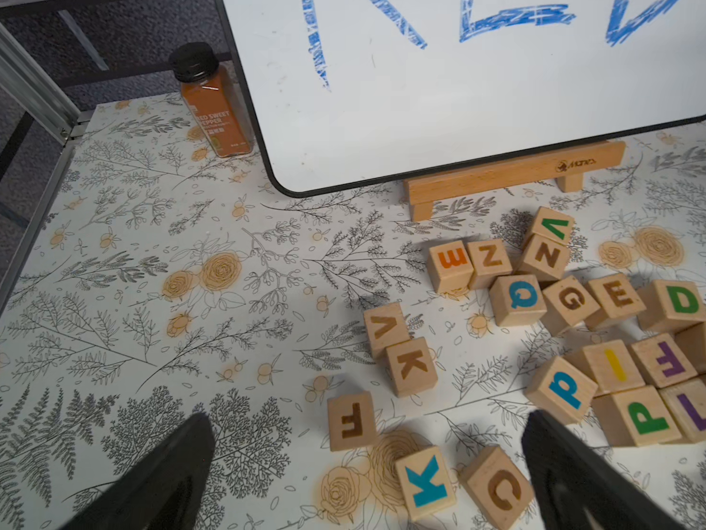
Q: To drag a cursor across this photo from the plain-wood letter block located at (495,482) to the cube located at (676,309), which way would you move the mouse, right or left?
A: right
Q: If the image centre were the origin and the x-axis pointed right, would the plain-wood letter block located at (495,482)'s x value be positive or negative?
A: positive
